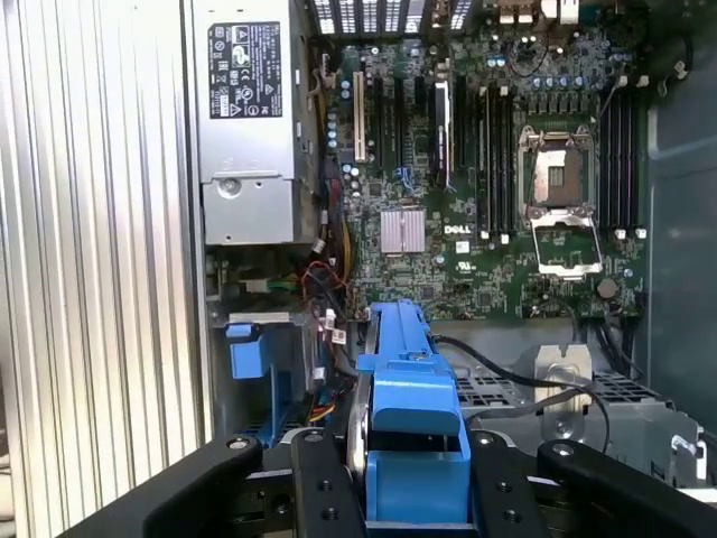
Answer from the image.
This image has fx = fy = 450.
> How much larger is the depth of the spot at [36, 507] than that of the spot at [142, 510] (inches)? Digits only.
16.7
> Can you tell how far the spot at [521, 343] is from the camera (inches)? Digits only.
18.4
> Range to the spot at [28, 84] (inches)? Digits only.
18.7
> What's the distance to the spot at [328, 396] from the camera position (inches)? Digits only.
12.6
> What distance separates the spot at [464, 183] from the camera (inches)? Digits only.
17.7
